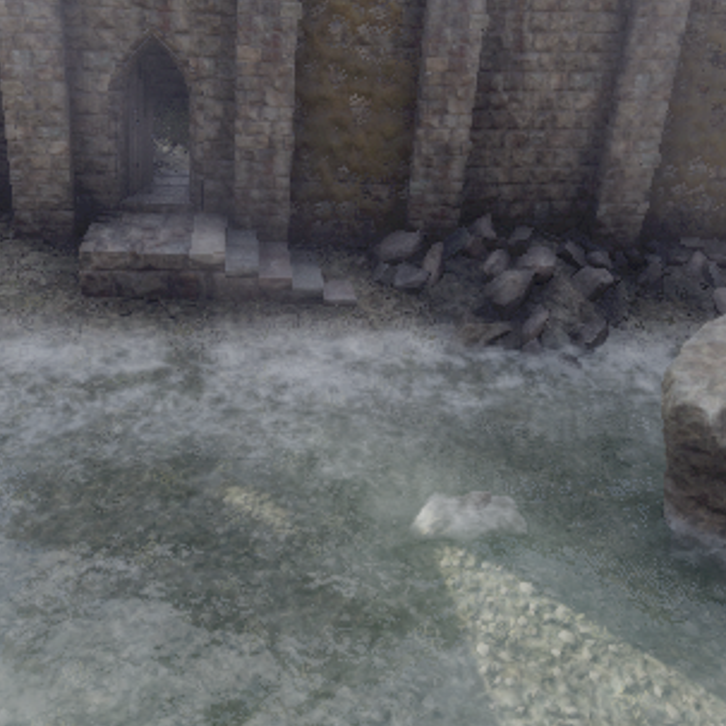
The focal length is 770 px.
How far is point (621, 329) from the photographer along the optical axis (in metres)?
18.3

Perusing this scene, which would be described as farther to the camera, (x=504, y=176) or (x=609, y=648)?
(x=504, y=176)

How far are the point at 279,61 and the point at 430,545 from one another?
10.6m

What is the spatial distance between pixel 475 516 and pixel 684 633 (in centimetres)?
329

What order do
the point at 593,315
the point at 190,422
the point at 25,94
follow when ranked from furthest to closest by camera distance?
the point at 593,315 > the point at 25,94 > the point at 190,422

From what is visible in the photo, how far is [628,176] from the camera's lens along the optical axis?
1904 centimetres

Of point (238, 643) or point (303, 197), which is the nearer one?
point (238, 643)

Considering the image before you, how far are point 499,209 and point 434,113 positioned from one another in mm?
3301

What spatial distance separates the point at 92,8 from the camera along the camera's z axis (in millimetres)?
15471

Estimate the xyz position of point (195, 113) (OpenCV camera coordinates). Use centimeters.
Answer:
(-387, -577, 1693)

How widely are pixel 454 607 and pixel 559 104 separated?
12.3m

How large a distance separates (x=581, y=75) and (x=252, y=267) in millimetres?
9244

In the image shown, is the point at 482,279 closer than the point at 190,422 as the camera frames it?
No

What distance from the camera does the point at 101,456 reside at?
13.2 meters

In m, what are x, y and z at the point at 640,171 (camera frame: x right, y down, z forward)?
(7.08, -4.93, 19.00)

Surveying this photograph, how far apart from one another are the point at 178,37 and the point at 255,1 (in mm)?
1936

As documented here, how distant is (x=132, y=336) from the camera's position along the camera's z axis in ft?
51.6

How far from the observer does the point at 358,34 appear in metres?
16.5

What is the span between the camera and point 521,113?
18139 millimetres

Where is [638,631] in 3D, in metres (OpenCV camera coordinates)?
(3.91, 3.69, 11.72)

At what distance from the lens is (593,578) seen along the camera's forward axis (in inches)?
490

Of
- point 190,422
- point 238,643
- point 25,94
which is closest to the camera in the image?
point 238,643

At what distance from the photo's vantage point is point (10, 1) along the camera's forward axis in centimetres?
1483
